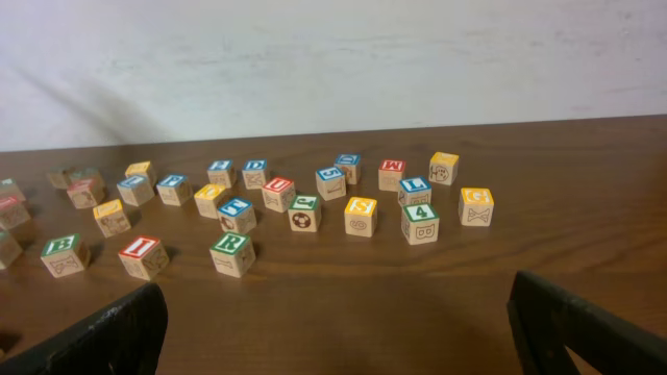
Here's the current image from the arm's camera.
If the arm was aimed at the block near (232, 251) but stopped at the cube near (66, 254), on which side of its target did it miss, left or right?

left

If a vertical line is drawn on the image halfway between the cube near (66, 254) and the block near (232, 251), is the cube near (66, 254) to its right or left?

left

